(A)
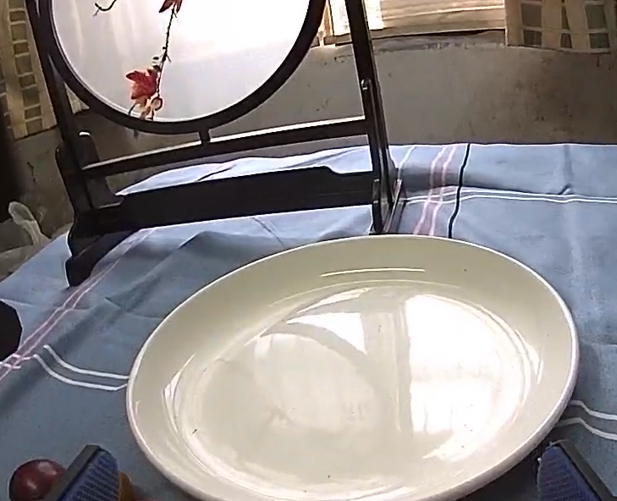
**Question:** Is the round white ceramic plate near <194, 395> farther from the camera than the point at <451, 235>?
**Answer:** No

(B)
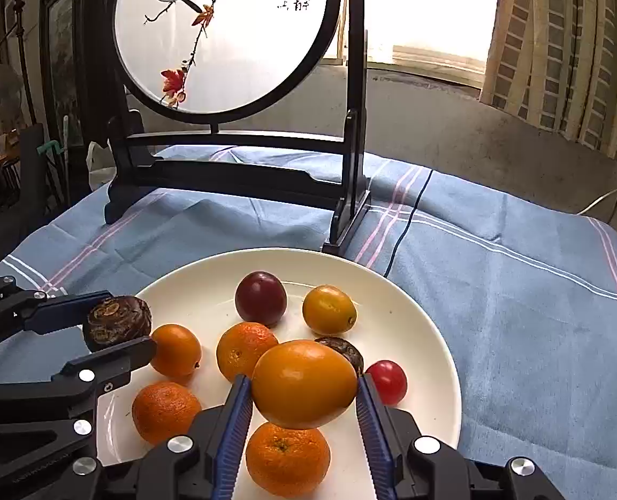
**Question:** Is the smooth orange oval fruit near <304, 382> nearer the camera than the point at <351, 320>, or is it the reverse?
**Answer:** The smooth orange oval fruit near <304, 382>

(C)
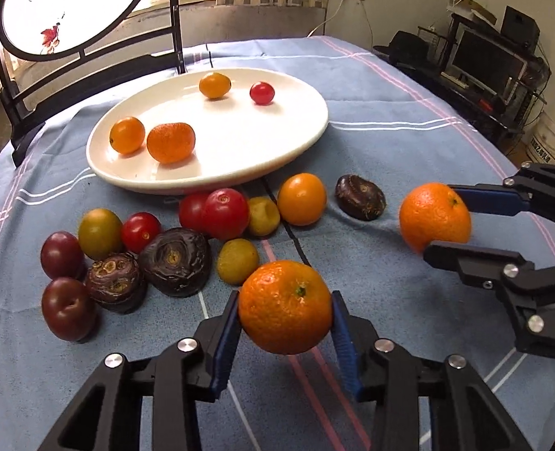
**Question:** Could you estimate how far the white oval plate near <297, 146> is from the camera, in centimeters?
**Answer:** 18.1 cm

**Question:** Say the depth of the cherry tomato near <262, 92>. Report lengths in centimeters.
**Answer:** 27.3 cm

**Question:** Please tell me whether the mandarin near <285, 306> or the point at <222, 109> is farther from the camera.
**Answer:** The point at <222, 109>

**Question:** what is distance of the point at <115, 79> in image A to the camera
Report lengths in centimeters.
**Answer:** 49.6 cm

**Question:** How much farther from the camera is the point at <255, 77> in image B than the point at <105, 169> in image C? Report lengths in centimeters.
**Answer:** 14.6 cm

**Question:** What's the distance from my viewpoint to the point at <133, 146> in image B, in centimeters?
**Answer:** 42.5 cm

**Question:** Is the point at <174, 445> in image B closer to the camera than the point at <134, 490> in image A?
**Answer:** Yes

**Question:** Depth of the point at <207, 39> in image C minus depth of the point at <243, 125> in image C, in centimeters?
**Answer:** 58.1 cm

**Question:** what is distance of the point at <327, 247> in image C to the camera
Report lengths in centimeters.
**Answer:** 17.3 cm

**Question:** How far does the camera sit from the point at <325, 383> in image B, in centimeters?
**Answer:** 10.5 cm

